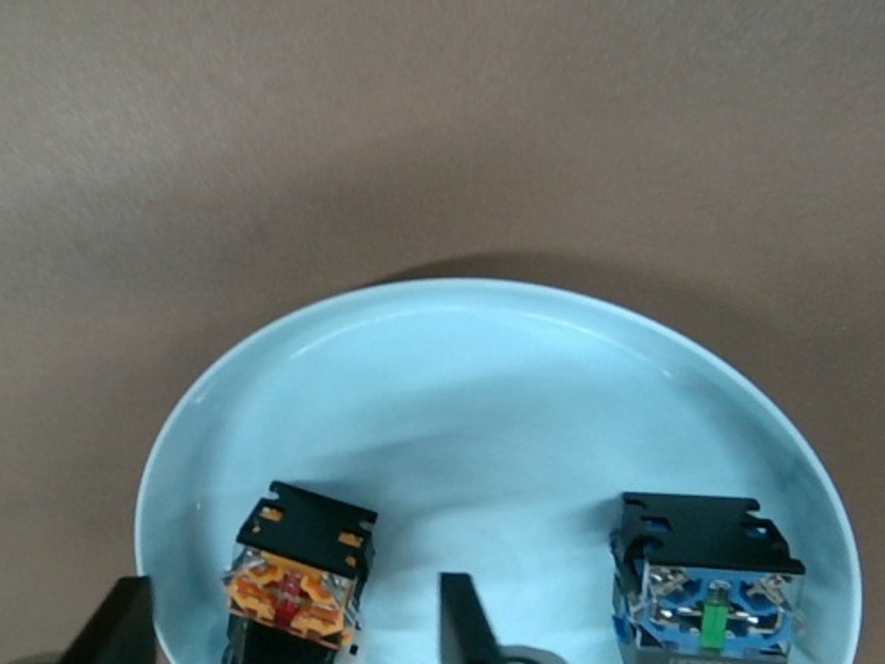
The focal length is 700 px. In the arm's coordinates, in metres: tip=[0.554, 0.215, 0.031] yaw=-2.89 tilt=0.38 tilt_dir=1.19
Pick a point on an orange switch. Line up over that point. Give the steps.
Orange switch: pixel (292, 614)
Spot straight below the gripper: (312, 568)
Gap right in the image ≈ -0.005 m
Gap up in the image ≈ -0.014 m
Image right, in the arm's axes = (cos(yaw), sin(yaw)) = (cos(-2.89), sin(-2.89)) = (-0.969, -0.249)
Image up, in the arm's axes = (-sin(yaw), cos(yaw)) = (0.249, -0.969)
Move = gap right × image right + gap up × image up = -0.005 × (-0.969, -0.249) + (-0.014) × (0.249, -0.969) = (0.001, 0.015) m
New position = tip + move = (0.554, 0.215) + (0.001, 0.015) = (0.555, 0.230) m
Distance to move = √(0.001² + 0.015²) = 0.015 m
Already lined up (within 0.02 m)? 0.015 < 0.02, so yes
